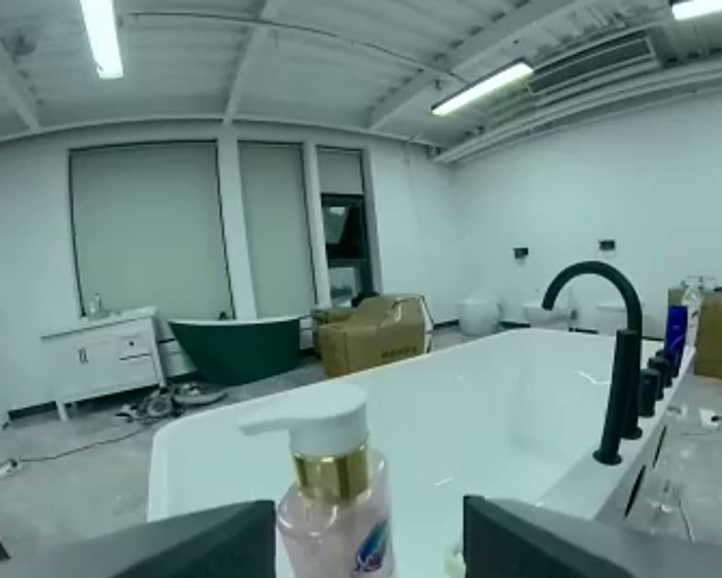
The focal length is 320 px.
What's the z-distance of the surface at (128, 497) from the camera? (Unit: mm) Around 1125 mm.
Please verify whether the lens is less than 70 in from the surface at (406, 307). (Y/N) N
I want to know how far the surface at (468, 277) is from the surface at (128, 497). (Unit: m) It comes to 4.77 m.
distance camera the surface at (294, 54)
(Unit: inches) 102 in or so.
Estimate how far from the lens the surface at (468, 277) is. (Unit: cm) 486 cm from the camera.
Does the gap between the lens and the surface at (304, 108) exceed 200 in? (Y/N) N
